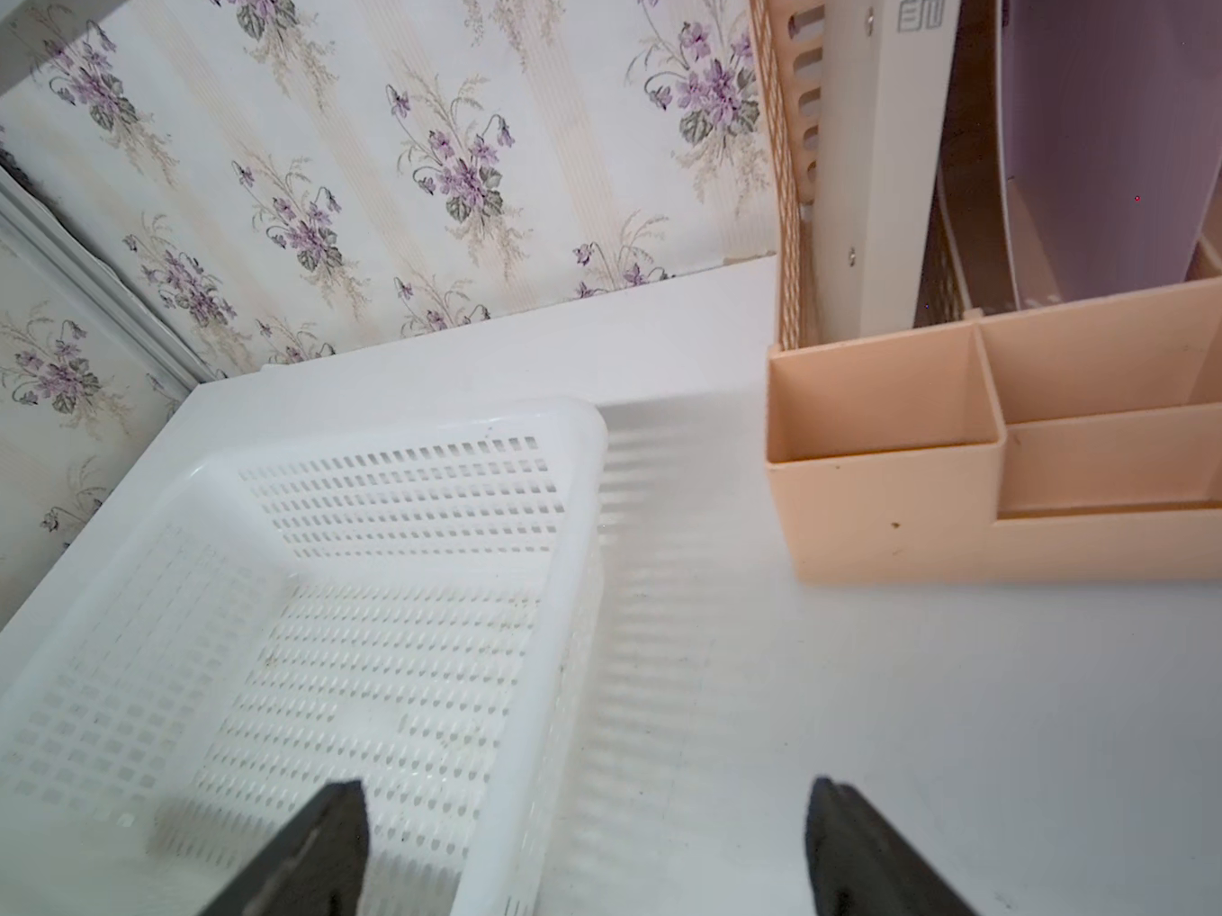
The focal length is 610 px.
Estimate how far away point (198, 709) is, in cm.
41.7
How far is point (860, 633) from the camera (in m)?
0.29
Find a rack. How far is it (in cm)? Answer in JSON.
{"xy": [1012, 534], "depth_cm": 24.9}
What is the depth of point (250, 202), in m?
0.65
